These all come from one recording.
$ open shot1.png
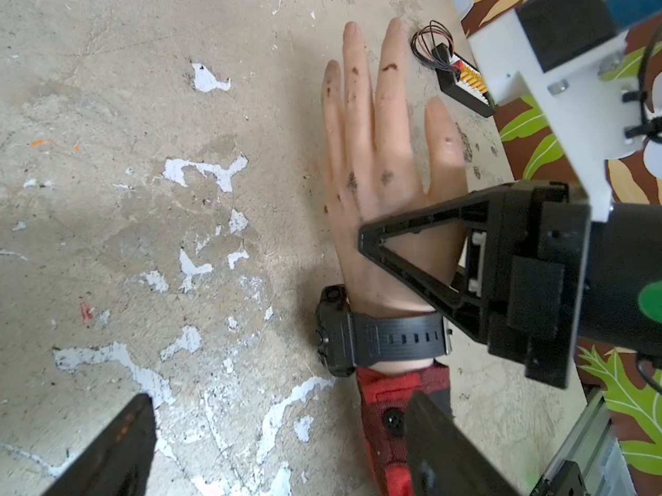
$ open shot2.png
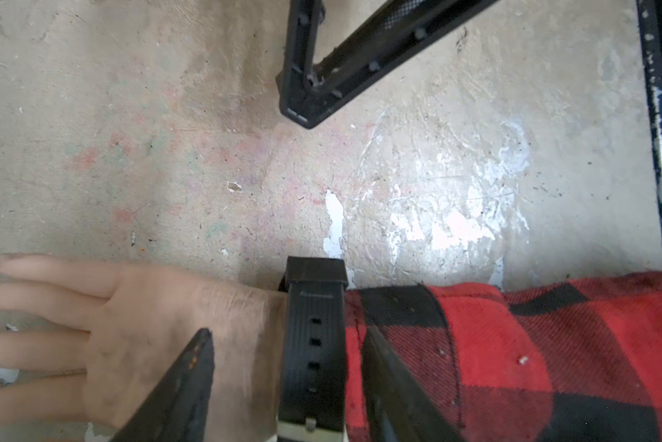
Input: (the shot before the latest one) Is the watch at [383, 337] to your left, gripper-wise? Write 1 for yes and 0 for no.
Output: 0
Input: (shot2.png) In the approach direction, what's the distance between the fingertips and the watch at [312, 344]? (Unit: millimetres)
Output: approx. 6mm
